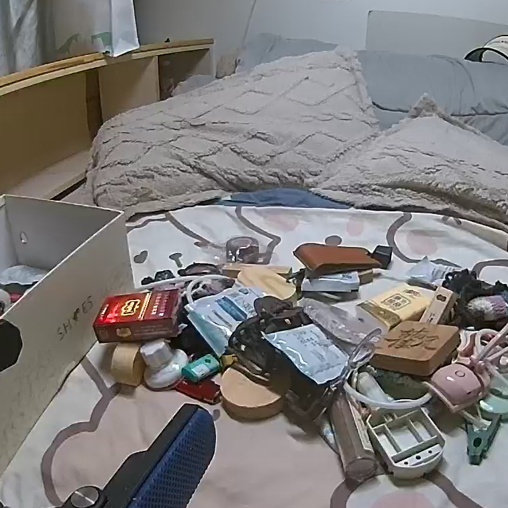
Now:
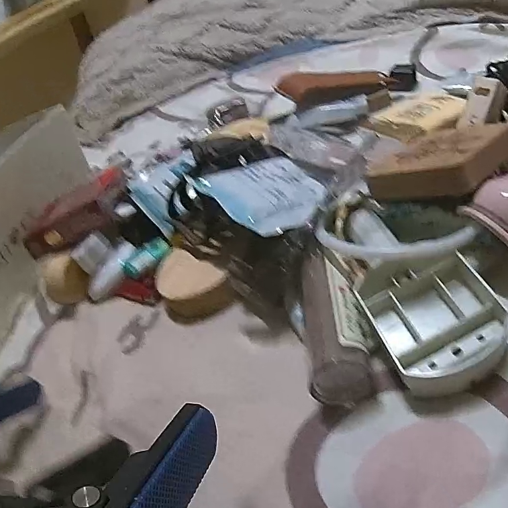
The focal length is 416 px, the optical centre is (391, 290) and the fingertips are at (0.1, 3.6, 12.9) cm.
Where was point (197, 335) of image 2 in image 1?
[254, 431]
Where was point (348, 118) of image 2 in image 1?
[345, 290]
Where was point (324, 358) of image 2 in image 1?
[353, 456]
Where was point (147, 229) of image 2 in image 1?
[199, 344]
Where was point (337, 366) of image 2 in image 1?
[359, 460]
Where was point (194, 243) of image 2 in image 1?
[251, 371]
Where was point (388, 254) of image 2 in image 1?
[384, 405]
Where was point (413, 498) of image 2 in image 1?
out of view
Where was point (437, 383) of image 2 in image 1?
[408, 471]
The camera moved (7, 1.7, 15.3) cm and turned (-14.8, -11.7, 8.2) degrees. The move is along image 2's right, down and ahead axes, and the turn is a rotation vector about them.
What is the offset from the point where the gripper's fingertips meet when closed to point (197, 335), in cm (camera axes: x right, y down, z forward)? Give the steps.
In image 1: (254, 431)
Lens distortion: significant, but it mostly cancels in the depth
Without the rotation = (254, 431) rotated by (14.8, 11.7, -8.2) degrees = (360, 326)
Disparity in x = 360 − 197 = 163 px
Pixels from centre = 360 − 391 = -31 px
Depth = (focal length × move right − pixels from centre × move ahead) / disparity = (416 × 7 − (-31) × 15.3) / 163 = (2912 − (-474.3)) / 163 = 3386.3 / 163 = 20.8 cm
Right of the camera ≈ -10.6 cm
Down from the camera ≈ 2.4 cm
From the fingertips = (right, down, depth) − fingertips = (-10.6, 2.4, 20.8) − (0.1, 3.6, 12.9) = (-10.7, -1.2, 7.9) cm
Between the fingers? no
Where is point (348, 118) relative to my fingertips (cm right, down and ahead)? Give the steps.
In image 1: (345, 290)
Lens distortion: significant, but it mostly cancels in the depth
Without the rotation = (345, 290) rotated by (14.8, 11.7, -8.2) degrees = (423, 181)
Disparity in x = 423 − 348 = 75 px
Pixels from centre = 423 − 391 = 32 px
Depth = (focal length × move right − pixels from centre × move ahead) / disparity = (416 × 7 − 32 × 15.3) / 75 = (2912 − 489.6) / 75 = 2422.4 / 75 = 32.3 cm
Right of the camera ≈ -3.6 cm
Down from the camera ≈ -14.3 cm
From the fingertips = (right, down, depth) − fingertips = (-3.6, -14.3, 32.3) − (0.1, 3.6, 12.9) = (-3.7, -17.9, 19.4) cm
Between the fingers? no
